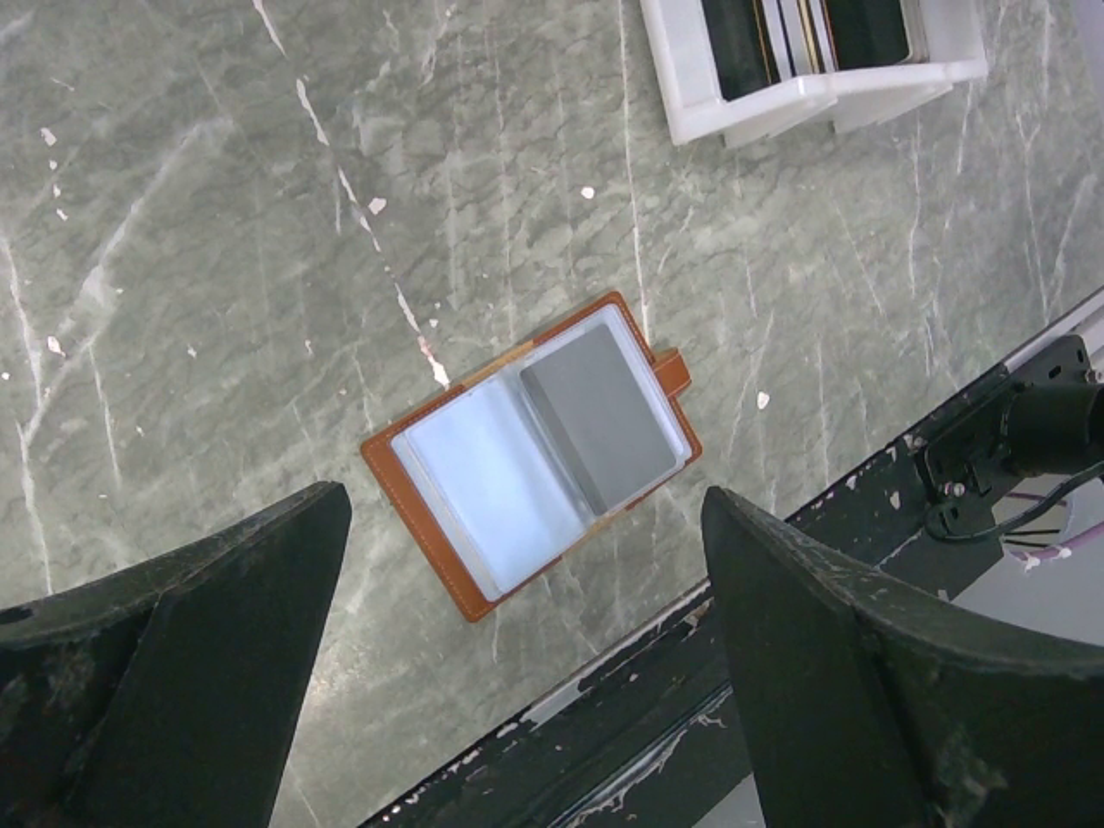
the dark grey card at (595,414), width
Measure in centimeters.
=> 5.5
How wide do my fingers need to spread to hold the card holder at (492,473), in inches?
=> 4.0
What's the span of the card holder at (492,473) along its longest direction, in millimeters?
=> 169
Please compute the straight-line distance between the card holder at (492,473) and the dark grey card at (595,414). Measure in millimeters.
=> 61
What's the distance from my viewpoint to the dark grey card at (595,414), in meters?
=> 0.345
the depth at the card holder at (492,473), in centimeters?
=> 32.6
